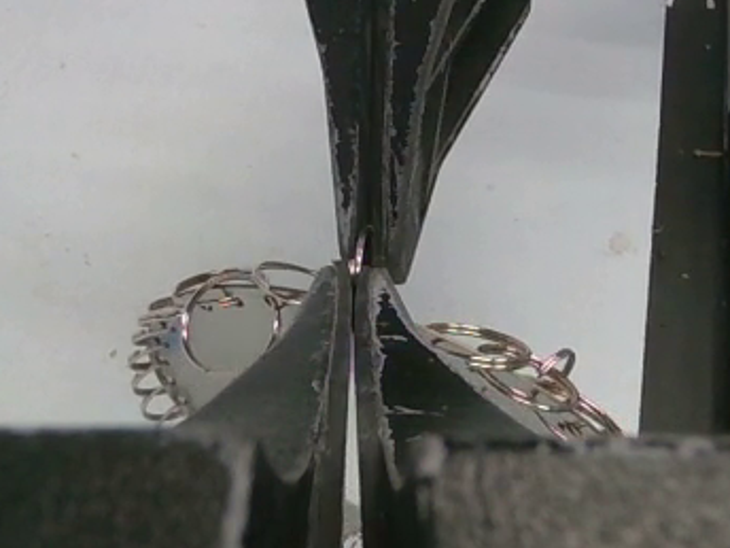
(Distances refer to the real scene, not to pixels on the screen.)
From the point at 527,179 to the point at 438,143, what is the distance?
285 millimetres

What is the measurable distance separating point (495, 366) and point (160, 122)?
0.25 m

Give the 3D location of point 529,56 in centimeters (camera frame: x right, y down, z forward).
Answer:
(10.0, -13.2, 49.4)

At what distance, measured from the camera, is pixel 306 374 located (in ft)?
0.32

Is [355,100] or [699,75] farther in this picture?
[699,75]

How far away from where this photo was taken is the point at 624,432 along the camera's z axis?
0.38m

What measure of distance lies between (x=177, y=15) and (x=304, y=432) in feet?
1.67

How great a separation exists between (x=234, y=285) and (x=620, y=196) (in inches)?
8.26

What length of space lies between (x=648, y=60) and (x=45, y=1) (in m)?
0.40

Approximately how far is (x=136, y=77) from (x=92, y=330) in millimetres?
176

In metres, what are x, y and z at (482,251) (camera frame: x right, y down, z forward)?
(0.060, -0.012, 0.428)

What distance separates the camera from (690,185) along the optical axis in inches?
17.66

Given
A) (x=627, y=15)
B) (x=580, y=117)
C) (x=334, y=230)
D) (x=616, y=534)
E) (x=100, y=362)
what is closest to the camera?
(x=616, y=534)

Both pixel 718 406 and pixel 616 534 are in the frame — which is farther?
pixel 718 406

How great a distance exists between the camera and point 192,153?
0.47 m

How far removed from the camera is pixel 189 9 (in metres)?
0.54

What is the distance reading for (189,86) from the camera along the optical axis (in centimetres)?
50.2

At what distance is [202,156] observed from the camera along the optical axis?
1.553ft

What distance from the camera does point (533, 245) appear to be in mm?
430

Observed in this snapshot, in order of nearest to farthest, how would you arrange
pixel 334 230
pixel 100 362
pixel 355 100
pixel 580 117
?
pixel 355 100 → pixel 100 362 → pixel 334 230 → pixel 580 117

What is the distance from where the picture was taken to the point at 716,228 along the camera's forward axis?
1.425 ft

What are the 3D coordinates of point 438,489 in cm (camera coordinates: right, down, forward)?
(0.3, 0.9, 3.7)

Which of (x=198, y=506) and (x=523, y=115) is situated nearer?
(x=198, y=506)
